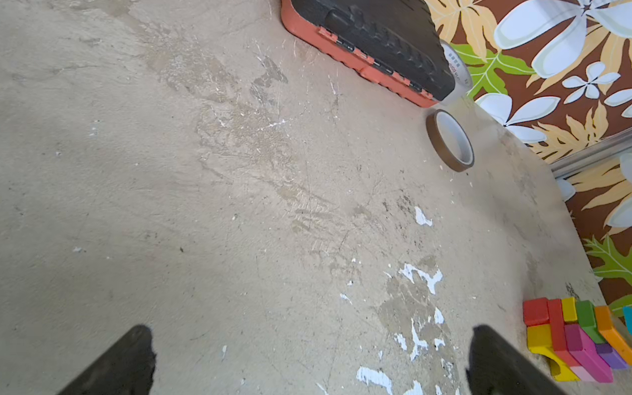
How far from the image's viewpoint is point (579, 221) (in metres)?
0.819

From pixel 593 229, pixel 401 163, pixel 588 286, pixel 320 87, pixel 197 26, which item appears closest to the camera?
pixel 197 26

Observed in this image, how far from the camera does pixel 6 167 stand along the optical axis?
17.0cm

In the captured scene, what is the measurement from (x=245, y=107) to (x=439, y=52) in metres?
0.327

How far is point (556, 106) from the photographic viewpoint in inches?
28.05

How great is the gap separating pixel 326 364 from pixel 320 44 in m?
0.300

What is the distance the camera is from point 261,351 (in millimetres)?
222

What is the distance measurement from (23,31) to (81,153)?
82mm

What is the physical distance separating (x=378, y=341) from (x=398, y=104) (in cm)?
29.5

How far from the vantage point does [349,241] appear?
0.998ft

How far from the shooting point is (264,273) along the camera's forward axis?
242 millimetres

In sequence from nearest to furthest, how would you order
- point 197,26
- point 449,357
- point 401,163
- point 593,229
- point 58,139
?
point 58,139 < point 197,26 < point 449,357 < point 401,163 < point 593,229

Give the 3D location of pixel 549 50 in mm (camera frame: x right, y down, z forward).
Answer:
(436, -258, 606)

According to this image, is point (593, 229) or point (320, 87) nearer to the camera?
point (320, 87)

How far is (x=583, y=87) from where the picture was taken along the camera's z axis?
0.671 m

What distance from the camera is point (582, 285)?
2.080ft

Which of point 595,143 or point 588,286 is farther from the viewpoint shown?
point 595,143

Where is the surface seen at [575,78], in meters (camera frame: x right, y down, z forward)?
(0.517, -0.224, 0.653)

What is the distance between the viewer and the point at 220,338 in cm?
21.0

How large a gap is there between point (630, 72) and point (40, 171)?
0.913 m

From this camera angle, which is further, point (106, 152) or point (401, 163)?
point (401, 163)

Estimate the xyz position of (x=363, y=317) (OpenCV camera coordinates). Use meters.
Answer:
(0.038, 0.089, 0.285)

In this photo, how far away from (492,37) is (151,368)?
689 millimetres
